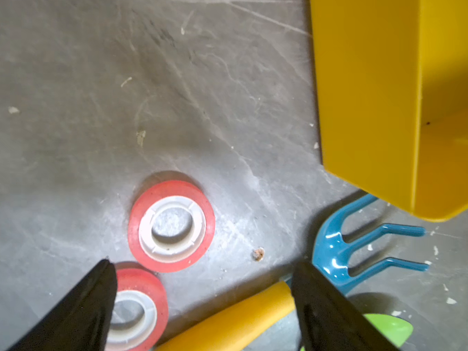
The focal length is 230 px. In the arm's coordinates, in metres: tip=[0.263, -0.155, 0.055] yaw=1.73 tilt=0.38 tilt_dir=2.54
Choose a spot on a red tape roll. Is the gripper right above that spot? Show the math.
Red tape roll: at (163, 257)
Spot straight below the gripper: (178, 212)
Offset right in the picture ~ -0.010 m
Offset up in the picture ~ -0.026 m
Picture right, in the arm's axes = (cos(yaw), sin(yaw)) = (cos(1.73), sin(1.73)) = (-0.159, 0.987)
Picture up, in the arm's axes = (-sin(yaw), cos(yaw)) = (-0.987, -0.159)
Move = offset right * picture right + offset up * picture up = -0.010 * (-0.159, 0.987) + (-0.026) * (-0.987, -0.159) = (0.027, -0.006) m
Target = tip + move = (0.263, -0.155) + (0.027, -0.006) = (0.290, -0.161) m
Length of the move = sqrt(0.027**2 + (-0.006)**2) = 0.028 m
Lined up (within 0.02 m)? 0.028 >= 0.02, so no
